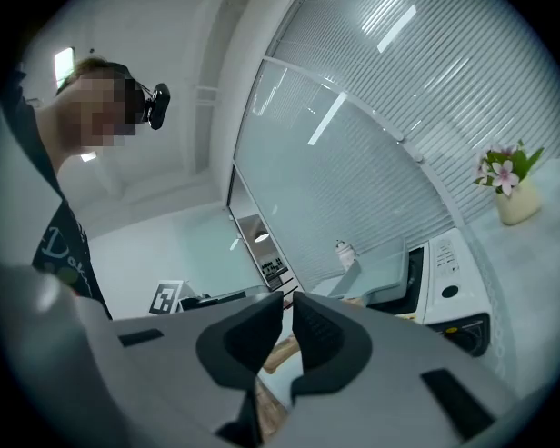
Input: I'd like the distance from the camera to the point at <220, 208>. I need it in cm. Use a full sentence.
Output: The point at <220, 208> is at a depth of 225.0 cm.
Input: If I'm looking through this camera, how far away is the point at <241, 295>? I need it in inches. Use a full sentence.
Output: The point at <241, 295> appears at a camera distance of 6.9 in.
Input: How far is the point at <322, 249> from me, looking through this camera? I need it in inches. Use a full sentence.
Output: The z-distance from the camera to the point at <322, 249> is 33.0 in.
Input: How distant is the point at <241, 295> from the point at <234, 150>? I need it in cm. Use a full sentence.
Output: A string stretched from the point at <234, 150> to the point at <241, 295> would measure 165.9 cm.
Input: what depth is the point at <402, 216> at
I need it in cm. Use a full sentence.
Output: The z-distance from the camera to the point at <402, 216> is 43.3 cm.
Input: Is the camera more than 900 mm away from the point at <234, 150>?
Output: yes
